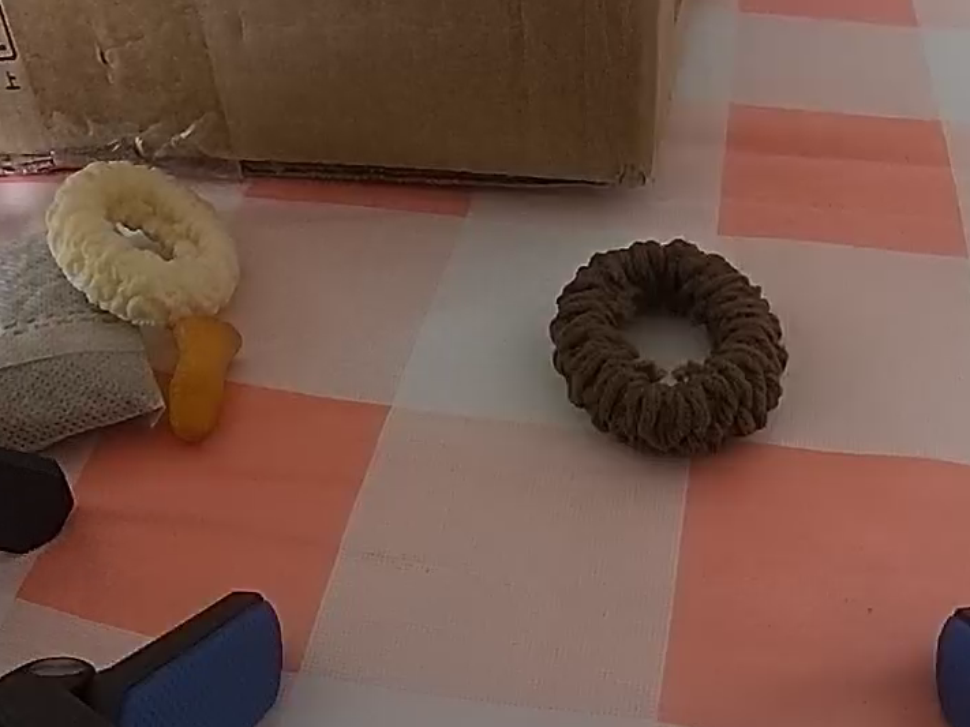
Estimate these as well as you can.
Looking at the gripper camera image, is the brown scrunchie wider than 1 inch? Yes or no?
Yes
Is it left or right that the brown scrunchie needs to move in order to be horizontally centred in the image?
Left
